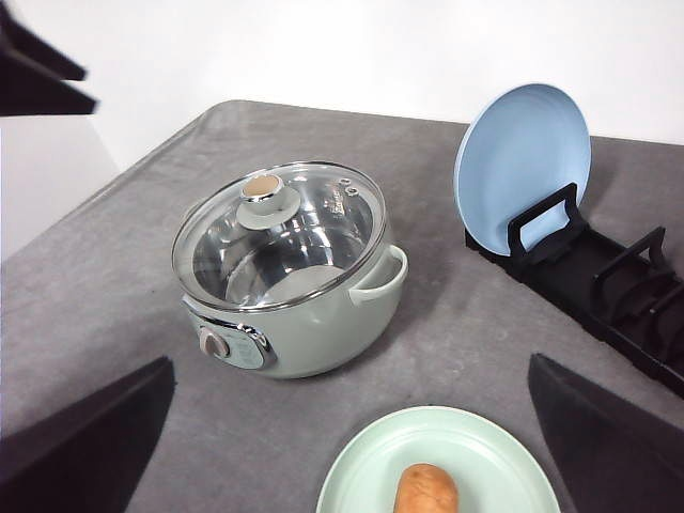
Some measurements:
Point [558, 238] appears at a camera distance of 59.6 cm.
The z-distance from the camera to point [640, 435] is 8.3 cm.
The range from the camera to point [401, 393] is 51.0 cm.
Seen from the camera, point [562, 261] lies at a depth of 59.0 cm.
Seen from the camera, point [214, 375] lies at a depth of 56.9 cm.
Seen from the camera, point [146, 52] lies at a depth of 117.4 cm.
From the look of it, point [479, 104] is 83.6 cm from the camera.
